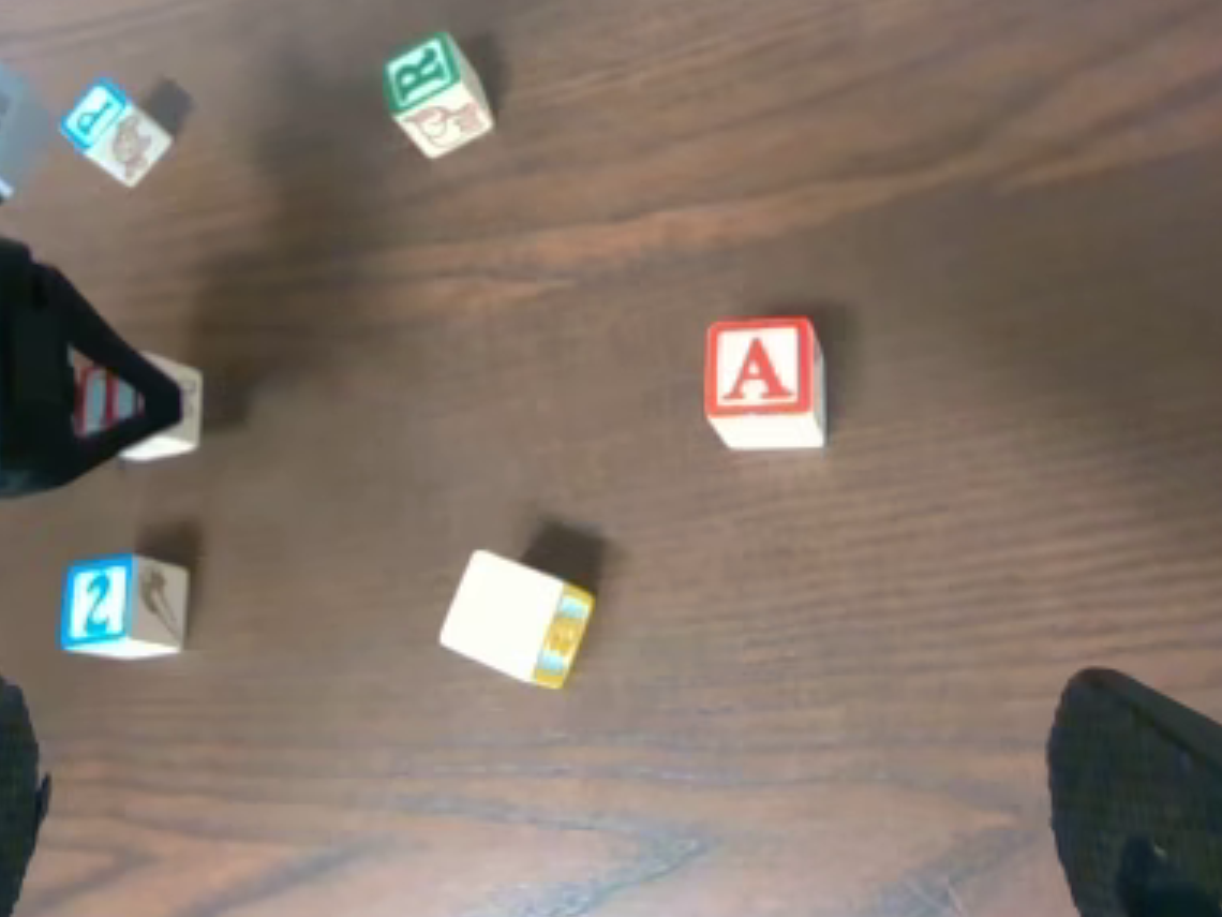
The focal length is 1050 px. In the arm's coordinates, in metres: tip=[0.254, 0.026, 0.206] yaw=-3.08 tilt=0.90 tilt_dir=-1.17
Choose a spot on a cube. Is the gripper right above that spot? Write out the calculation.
Cube: pixel (763, 384)
Where the gripper would land: (839, 800)
Offset right in the image ≈ -0.006 m
Offset up in the image ≈ 0.109 m
Image right, in the arm's axes = (cos(yaw), sin(yaw)) = (cos(-3.08), sin(-3.08)) = (-0.998, -0.062)
Image up, in the arm's axes = (-sin(yaw), cos(yaw)) = (0.062, -0.998)
Move = offset right × image right + offset up × image up = -0.006 × (-0.998, -0.062) + 0.109 × (0.062, -0.998) = (0.013, -0.108) m
Goal = tip + move = (0.254, 0.026) + (0.013, -0.108) = (0.267, -0.082) m
Distance to move = √(0.013² + (-0.108)²) = 0.109 m
Lined up (within 0.02 m)? 0.109 ≥ 0.02, so no
